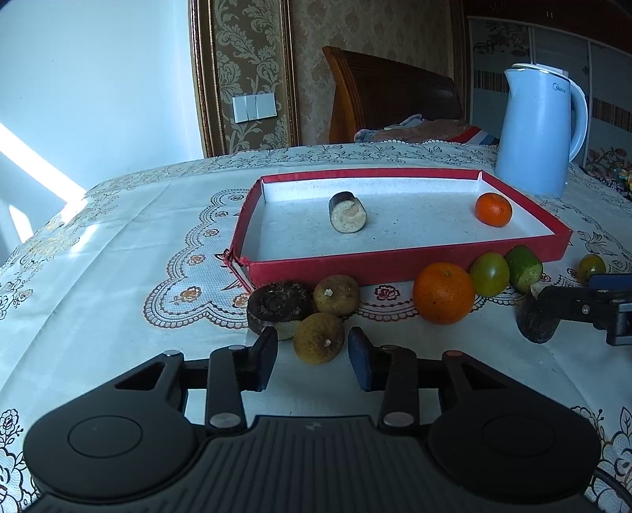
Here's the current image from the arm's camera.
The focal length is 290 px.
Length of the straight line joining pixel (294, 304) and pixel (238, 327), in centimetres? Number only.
4
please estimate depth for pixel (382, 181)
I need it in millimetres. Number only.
362
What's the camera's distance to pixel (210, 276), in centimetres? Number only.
24
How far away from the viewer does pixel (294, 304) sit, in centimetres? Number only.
18
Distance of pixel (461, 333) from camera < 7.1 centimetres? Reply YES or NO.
NO.
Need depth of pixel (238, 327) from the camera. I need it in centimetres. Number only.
19
